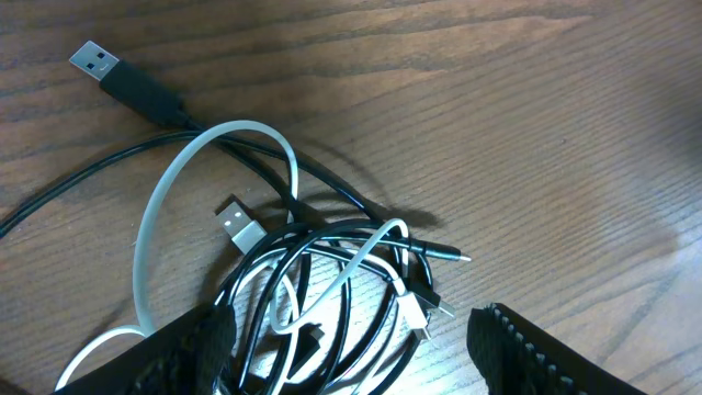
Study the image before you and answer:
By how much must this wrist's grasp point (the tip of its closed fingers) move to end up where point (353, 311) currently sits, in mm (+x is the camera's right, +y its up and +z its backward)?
(1, -25, -91)

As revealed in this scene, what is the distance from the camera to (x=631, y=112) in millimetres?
223

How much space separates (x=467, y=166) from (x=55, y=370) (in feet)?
0.714

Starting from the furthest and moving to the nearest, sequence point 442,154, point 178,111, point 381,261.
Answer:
point 442,154, point 381,261, point 178,111

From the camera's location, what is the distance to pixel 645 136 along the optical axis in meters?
0.228

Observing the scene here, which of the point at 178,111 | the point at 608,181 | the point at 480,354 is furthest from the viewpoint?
the point at 608,181

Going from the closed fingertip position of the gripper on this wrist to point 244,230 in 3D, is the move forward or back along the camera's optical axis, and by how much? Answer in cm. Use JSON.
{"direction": "forward", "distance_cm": 6.8}

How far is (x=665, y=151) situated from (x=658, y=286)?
92 mm

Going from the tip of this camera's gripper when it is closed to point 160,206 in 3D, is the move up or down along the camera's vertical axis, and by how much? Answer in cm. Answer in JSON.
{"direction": "up", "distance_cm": 3.0}

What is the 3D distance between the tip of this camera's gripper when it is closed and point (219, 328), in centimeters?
3.7

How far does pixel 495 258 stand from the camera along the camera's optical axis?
20.6cm

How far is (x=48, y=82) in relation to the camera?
0.143 m

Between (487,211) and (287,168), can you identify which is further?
(487,211)

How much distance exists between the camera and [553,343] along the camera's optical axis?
0.232 feet

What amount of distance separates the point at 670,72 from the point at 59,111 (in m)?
0.340

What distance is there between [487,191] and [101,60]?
0.631 ft

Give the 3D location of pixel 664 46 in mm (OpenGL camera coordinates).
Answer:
(198, 97, -225)

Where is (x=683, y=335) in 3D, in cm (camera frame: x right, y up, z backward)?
(23.7, -9.8, -25.3)

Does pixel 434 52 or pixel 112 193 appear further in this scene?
pixel 434 52

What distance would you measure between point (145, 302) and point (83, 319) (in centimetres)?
2.5

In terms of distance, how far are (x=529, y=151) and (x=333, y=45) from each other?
0.412ft

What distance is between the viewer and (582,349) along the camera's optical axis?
231 mm

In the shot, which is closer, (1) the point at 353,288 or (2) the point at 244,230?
(2) the point at 244,230

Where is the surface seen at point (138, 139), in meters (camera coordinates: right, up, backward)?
(-0.093, 0.025, -0.153)

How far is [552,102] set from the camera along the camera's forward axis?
0.679 ft

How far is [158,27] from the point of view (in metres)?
0.151

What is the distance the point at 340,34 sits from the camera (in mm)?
172
